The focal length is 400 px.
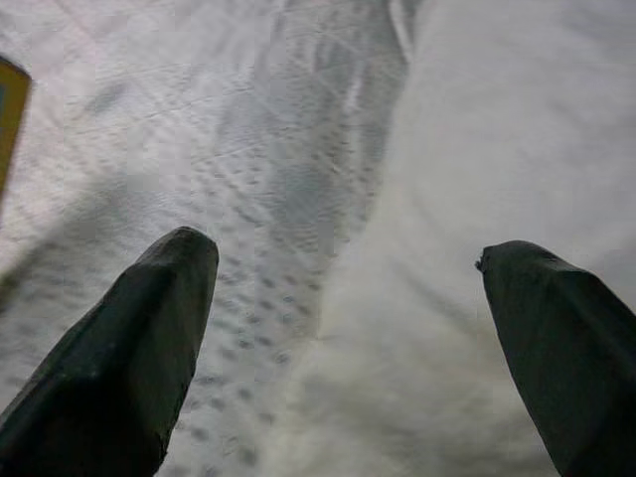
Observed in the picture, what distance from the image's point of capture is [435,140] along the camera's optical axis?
237 millimetres

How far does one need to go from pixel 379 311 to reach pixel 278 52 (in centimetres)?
46.0

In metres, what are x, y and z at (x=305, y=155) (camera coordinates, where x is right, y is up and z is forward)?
(-0.013, 0.077, 0.395)

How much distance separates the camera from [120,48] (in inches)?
20.42

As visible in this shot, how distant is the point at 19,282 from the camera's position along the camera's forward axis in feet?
0.890

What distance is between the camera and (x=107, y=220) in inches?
12.41

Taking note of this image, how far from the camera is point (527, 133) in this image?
0.668ft

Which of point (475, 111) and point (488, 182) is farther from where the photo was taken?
point (475, 111)

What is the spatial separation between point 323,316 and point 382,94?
35.8 centimetres

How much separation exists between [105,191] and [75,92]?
178 mm

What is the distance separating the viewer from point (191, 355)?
0.277ft

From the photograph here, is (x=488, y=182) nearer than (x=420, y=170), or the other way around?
(x=488, y=182)

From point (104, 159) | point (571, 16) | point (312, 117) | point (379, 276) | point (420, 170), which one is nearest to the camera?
point (379, 276)

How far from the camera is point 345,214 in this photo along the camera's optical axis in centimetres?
34.7

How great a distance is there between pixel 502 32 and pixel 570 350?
27.3cm

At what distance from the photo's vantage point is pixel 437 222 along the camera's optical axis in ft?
0.642

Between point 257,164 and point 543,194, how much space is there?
0.839 ft

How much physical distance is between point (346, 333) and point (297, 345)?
0.070 m

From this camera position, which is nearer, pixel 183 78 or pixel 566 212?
pixel 566 212

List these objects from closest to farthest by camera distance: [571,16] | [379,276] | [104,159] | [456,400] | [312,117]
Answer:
[456,400]
[379,276]
[571,16]
[104,159]
[312,117]

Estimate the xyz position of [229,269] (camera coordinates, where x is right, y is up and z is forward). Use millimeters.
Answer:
(-64, -25, 290)

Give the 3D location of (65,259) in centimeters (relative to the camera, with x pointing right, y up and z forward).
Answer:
(-18.0, -1.7, 28.7)

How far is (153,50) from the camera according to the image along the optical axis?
0.520 m
